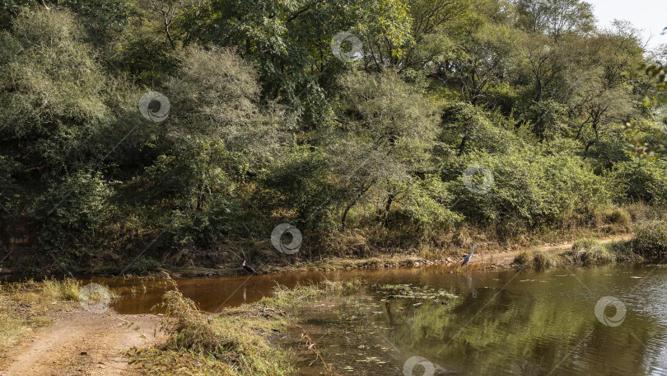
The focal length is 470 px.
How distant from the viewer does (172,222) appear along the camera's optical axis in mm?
17562

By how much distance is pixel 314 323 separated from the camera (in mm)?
10469

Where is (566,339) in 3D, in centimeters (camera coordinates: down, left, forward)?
(297, -459, 929)

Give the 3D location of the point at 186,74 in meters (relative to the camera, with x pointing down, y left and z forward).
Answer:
(-4.44, 5.76, 18.52)

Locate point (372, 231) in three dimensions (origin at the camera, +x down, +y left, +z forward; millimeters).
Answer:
(1778, -1609, 19422)

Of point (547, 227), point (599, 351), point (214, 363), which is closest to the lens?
point (214, 363)

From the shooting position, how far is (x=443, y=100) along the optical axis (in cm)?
2716

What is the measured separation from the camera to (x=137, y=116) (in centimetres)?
1936

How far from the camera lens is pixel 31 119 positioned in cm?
1775

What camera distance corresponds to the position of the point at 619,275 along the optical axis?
49.6 ft

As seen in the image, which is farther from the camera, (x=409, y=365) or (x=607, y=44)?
(x=607, y=44)

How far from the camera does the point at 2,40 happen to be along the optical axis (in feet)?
61.0

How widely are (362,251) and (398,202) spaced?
2617 millimetres

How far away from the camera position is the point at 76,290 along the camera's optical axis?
12.8 metres

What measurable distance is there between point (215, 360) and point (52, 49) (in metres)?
16.7

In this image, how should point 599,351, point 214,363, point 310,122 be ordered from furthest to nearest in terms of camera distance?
point 310,122
point 599,351
point 214,363

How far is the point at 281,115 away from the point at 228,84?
2684mm

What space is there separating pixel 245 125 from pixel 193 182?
3104 mm

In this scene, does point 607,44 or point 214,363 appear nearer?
point 214,363

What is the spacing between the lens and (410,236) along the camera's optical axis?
19.6 meters

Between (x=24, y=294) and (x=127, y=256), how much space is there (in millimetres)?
4570

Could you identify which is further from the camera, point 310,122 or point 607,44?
point 607,44

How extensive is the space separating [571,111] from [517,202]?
14.4 metres
